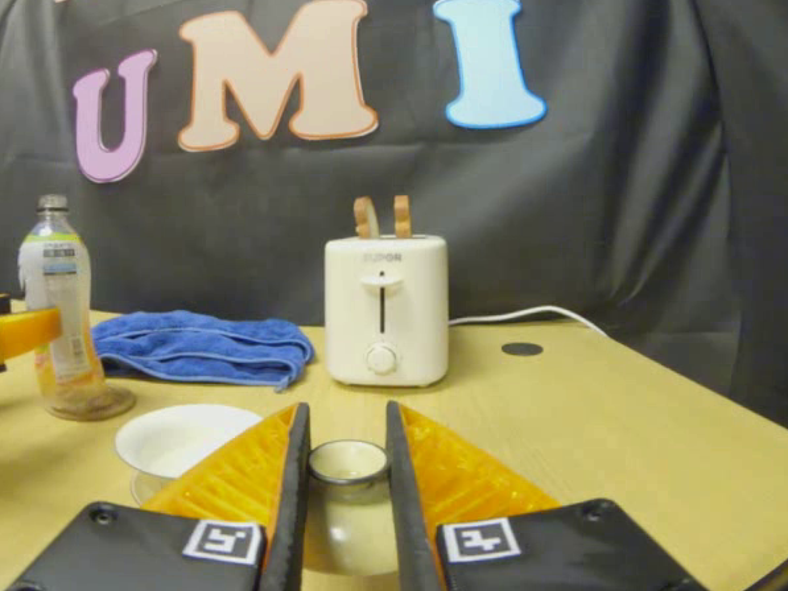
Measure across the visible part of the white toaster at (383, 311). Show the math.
Actual span ≈ 13.0 cm
Edge pixels: (325, 311), (448, 311)
Span in the image = 448 - 325 = 123 px
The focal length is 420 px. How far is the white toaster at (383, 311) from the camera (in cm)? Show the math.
Depth = focal length × actual span / span in the image = 420 × 13.0 / 123 = 44.4 cm
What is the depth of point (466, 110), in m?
0.72
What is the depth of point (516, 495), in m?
0.08
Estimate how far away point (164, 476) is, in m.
0.17
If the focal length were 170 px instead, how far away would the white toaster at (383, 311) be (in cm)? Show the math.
Depth = focal length × actual span / span in the image = 170 × 13.0 / 123 = 18.0 cm
